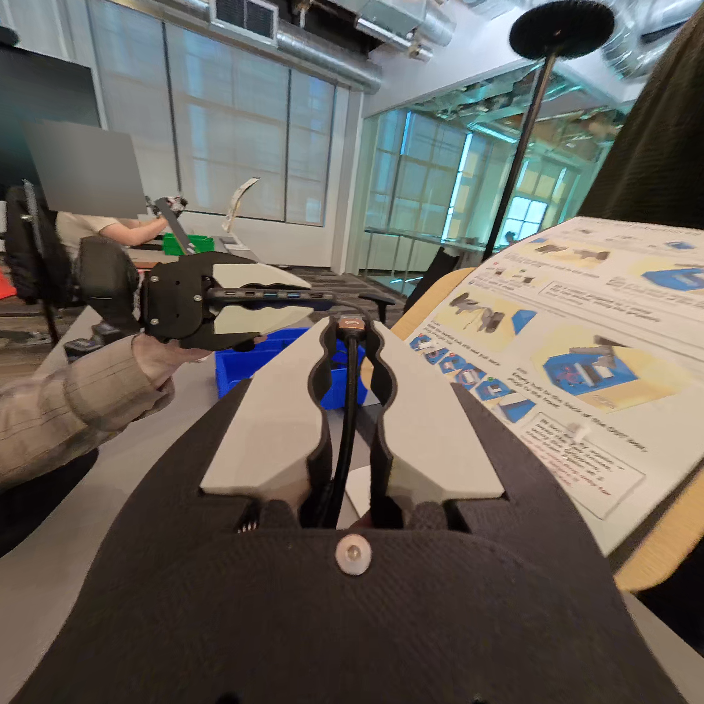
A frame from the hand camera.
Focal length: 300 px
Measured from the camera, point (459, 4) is 2907 millimetres away.
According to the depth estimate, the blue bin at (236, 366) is 675 millimetres from the camera.
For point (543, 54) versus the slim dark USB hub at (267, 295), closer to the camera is the slim dark USB hub at (267, 295).
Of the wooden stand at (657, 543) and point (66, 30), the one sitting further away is point (66, 30).
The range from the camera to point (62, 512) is 355 millimetres.
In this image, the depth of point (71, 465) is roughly 398 millimetres.
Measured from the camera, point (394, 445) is 73 millimetres away.
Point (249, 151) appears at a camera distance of 4404 millimetres.
